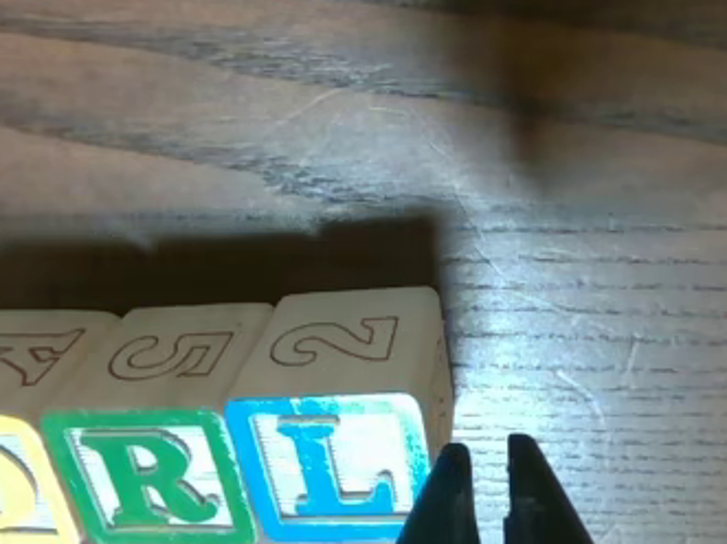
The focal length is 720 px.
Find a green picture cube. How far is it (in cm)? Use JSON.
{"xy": [146, 461], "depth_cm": 11.1}
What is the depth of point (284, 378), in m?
0.11
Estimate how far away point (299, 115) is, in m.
0.12
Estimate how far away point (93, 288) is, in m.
0.13
